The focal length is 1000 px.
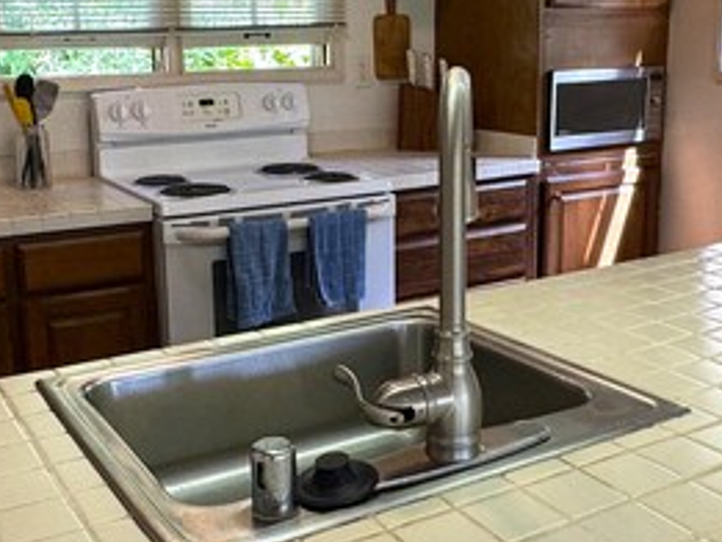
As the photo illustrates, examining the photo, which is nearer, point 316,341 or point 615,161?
point 316,341

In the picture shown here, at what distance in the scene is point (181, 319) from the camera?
285 centimetres

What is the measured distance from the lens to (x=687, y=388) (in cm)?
125

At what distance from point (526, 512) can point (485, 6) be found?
10.2ft

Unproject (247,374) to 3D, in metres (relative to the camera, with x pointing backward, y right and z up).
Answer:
(-1.45, -0.16, -0.15)

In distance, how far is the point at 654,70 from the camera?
391 cm

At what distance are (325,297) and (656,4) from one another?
1879 millimetres

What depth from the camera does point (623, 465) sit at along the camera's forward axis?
1.03 meters

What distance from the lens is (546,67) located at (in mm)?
3577

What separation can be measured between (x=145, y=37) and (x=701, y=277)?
2.34 meters

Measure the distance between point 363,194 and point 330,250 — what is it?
0.75 ft

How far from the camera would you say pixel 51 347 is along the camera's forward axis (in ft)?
9.02

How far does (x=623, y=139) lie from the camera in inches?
152

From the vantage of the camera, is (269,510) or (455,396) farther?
(455,396)

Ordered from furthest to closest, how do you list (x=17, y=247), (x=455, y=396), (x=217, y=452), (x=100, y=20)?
(x=100, y=20)
(x=17, y=247)
(x=217, y=452)
(x=455, y=396)

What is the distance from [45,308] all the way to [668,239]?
253cm

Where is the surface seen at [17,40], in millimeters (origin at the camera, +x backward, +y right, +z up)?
(-3298, -1124, 755)

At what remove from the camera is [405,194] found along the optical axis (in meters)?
3.26

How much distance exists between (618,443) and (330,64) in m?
2.97

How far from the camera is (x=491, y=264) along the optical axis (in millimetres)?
3512

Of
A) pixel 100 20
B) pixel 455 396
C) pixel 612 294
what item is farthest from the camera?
pixel 100 20

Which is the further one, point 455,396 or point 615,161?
point 615,161

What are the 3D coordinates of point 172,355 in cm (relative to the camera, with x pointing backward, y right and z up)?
(-141, -27, -12)
